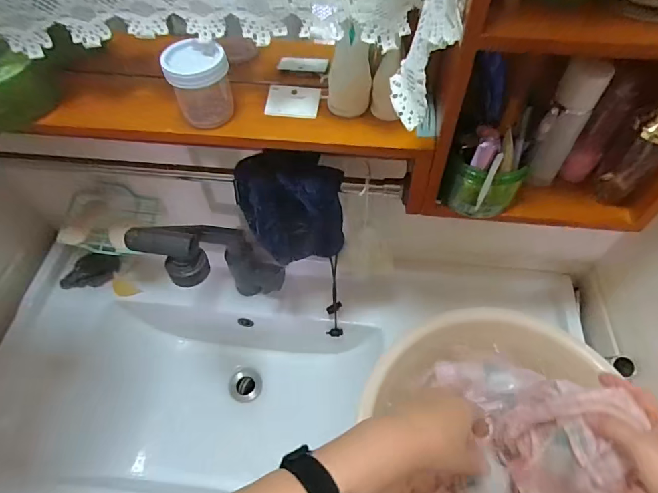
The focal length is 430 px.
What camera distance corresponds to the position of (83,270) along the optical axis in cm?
76.8

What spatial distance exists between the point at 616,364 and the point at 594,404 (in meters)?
0.220

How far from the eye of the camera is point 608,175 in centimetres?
48.0

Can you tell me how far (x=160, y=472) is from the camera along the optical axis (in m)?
0.736

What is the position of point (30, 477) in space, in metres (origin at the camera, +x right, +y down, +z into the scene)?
(-0.444, 0.345, 0.645)

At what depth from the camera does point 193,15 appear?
1.284ft

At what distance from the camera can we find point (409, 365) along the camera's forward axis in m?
0.589

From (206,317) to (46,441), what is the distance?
296mm

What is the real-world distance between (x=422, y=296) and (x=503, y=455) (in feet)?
0.991

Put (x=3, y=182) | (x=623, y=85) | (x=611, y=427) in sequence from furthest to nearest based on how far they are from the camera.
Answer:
1. (x=3, y=182)
2. (x=623, y=85)
3. (x=611, y=427)

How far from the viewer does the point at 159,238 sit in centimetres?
47.3

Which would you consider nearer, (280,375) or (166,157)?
(166,157)

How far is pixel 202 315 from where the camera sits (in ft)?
2.527

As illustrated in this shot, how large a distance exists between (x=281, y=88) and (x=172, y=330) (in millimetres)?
523

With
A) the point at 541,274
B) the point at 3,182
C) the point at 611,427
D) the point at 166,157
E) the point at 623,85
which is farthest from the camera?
the point at 541,274

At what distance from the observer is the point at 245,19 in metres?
0.380

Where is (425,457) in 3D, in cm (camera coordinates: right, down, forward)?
(7.6, 16.7, 33.8)

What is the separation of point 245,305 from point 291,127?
0.412 m

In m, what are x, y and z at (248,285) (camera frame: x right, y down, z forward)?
(-0.140, 0.068, 0.746)

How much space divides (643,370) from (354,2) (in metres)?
0.579

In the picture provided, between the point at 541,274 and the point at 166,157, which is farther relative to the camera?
the point at 541,274

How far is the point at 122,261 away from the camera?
778mm

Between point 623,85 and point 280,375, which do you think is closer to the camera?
point 623,85
